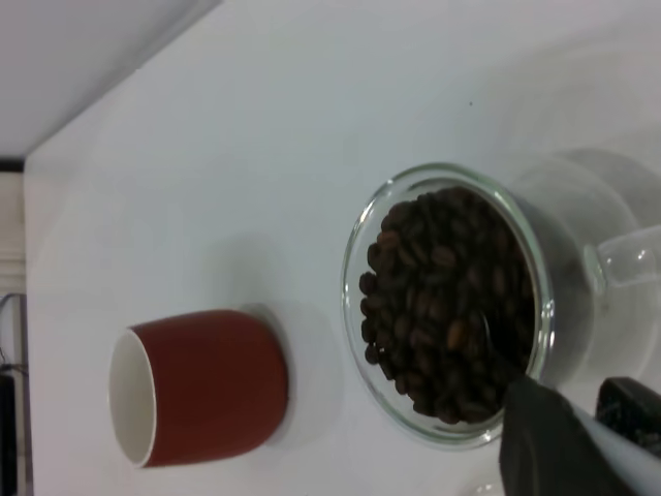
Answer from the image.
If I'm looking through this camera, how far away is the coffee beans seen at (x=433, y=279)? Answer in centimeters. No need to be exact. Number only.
20
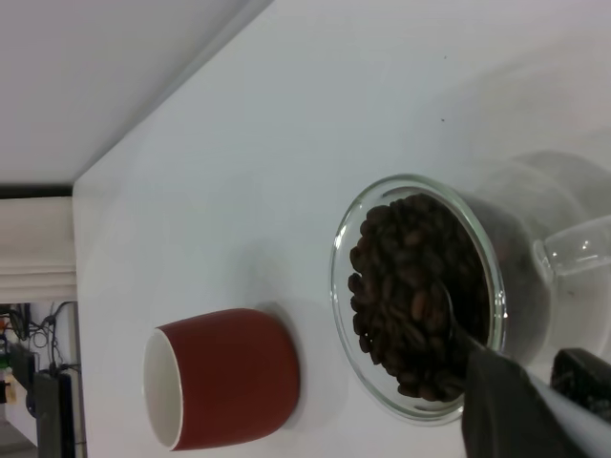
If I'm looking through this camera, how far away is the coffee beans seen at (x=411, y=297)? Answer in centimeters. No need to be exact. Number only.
21
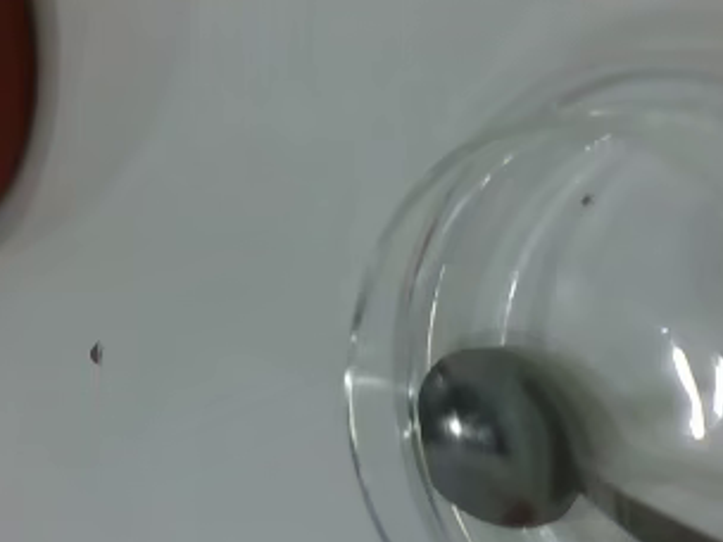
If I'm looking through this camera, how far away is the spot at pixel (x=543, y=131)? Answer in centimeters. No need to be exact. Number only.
22
